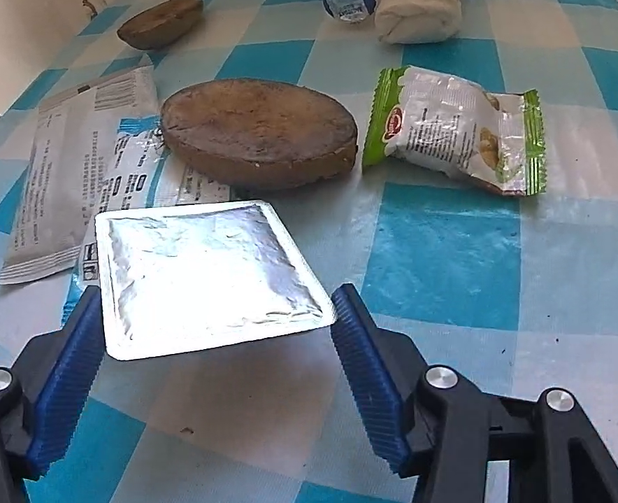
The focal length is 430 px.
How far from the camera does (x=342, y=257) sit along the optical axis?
157 mm

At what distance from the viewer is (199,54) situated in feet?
0.868

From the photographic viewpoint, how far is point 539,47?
200 millimetres

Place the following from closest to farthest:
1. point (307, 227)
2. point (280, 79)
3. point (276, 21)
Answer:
point (307, 227), point (280, 79), point (276, 21)

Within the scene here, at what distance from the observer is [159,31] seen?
0.857 feet

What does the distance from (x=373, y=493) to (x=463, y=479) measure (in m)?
0.062

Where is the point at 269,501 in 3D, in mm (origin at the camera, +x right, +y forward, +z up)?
(-8, 114, -75)

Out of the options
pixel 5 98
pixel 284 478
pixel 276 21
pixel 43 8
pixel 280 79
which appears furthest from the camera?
pixel 5 98

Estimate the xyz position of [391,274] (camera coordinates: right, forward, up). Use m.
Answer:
(0.029, 0.149, -0.008)

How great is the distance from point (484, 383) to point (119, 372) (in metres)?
0.125

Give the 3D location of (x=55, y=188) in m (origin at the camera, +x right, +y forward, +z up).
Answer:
(-0.128, 0.191, 0.030)

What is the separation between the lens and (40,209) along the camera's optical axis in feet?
0.613

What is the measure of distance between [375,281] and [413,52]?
0.463 ft

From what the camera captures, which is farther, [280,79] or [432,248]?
[280,79]

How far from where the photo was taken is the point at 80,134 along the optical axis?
8.20 inches

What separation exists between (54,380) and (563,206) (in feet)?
0.564

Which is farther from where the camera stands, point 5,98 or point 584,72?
point 5,98

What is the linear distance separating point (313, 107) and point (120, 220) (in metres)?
0.094

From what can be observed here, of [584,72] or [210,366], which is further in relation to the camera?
[584,72]

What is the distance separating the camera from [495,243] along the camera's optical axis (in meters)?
0.147

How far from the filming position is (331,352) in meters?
0.138

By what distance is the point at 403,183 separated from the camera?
0.557 feet
